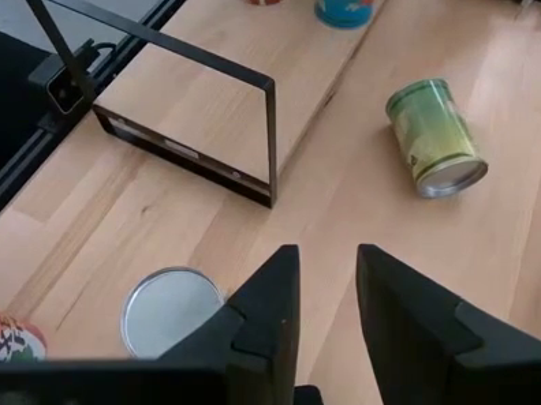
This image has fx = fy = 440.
**Question:** depth from camera for the shelf at x=196, y=98
(in inches) Tell me briefly.
**Answer:** Maybe 17.2 in.

**Question:** Tell me how far into the scene the spot at pixel x=283, y=329 sits, measured from the camera. (in inches) Tell me briefly.
**Answer:** About 2.6 in from the camera.

**Question:** Please report the distance between the lens and the spot at pixel x=536, y=199. (in inches) Tell me briefly.
**Answer:** The spot at pixel x=536, y=199 sits about 17.2 in away.

**Question:** What's the z-distance of the spot at pixel x=21, y=175 from the camera (inches)? Tell me briefly.
**Answer:** Somewhere near 17.6 in.

**Question:** Measure the straight-line distance from the spot at pixel x=198, y=143 to the shelf at x=196, y=98. (in inches) Tell me briefly.
**Answer:** Just about 2.1 in.

**Question:** Tell me the distance from the viewpoint to the spot at pixel x=484, y=207. (in inches) Tell me briefly.
**Answer:** 17.1 in from the camera.

